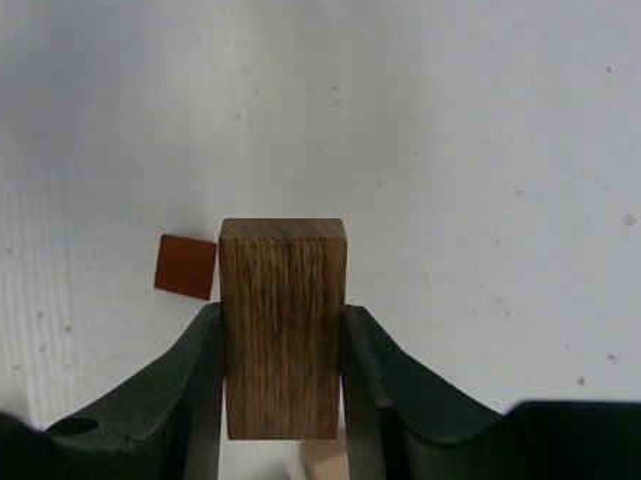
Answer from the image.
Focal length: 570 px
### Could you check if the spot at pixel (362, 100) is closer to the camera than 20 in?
Yes

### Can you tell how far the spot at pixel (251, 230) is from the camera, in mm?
139 mm

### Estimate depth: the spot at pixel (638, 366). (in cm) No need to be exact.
37 cm

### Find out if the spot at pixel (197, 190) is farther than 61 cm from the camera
No

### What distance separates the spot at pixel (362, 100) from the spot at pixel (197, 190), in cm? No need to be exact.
11 cm

